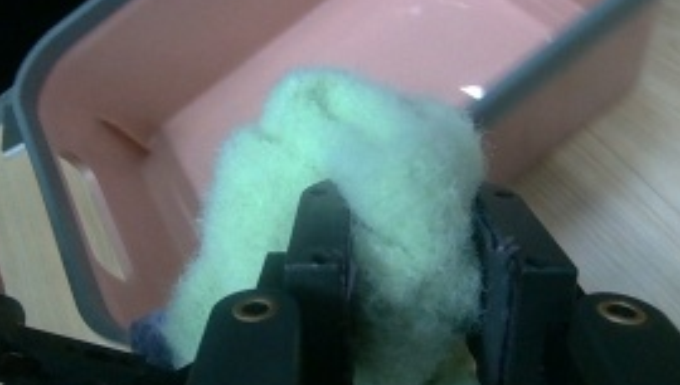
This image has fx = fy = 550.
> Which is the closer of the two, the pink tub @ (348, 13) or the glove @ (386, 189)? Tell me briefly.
The glove, it seems.
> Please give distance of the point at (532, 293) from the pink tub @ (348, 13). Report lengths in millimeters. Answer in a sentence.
The distance is about 293 millimeters.
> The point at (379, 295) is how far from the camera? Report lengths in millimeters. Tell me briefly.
Roughly 85 millimeters from the viewpoint.
